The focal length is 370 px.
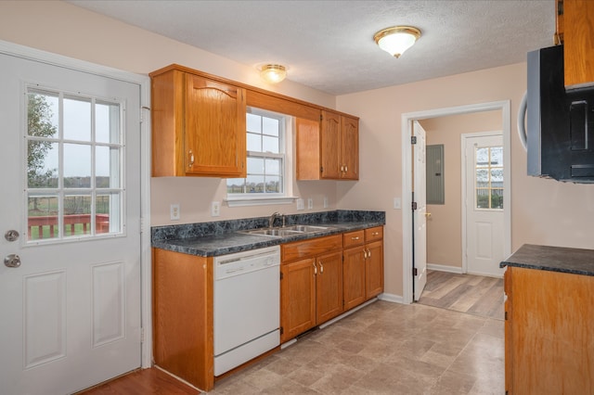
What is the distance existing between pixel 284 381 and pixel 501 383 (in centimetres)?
141

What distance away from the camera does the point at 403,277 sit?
413 cm

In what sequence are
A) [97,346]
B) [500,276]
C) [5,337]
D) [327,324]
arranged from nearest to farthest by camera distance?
[5,337] < [97,346] < [327,324] < [500,276]

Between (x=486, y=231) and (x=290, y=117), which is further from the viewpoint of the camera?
(x=486, y=231)

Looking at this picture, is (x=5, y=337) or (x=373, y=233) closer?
(x=5, y=337)

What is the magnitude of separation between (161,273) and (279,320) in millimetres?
947

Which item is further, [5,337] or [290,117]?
[290,117]

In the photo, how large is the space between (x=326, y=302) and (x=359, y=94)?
2484mm

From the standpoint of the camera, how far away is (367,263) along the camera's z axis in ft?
12.9

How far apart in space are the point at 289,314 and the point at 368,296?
130 centimetres

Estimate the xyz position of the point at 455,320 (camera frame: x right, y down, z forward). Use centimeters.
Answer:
(152, 118, 359)

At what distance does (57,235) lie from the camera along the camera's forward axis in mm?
2262

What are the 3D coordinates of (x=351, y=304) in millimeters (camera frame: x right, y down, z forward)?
(535, 1057, 3674)

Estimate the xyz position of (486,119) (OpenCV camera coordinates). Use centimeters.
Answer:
(265, -109, 520)

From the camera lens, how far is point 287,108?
3.45 meters

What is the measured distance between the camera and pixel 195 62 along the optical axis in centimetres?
301

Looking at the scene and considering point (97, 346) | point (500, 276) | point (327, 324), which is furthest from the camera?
point (500, 276)

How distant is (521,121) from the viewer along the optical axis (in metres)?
1.36

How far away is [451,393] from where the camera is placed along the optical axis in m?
2.31

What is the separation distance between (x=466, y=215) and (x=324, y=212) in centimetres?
234

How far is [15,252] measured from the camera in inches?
82.3

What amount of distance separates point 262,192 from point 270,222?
34 cm

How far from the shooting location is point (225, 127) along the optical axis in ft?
9.07
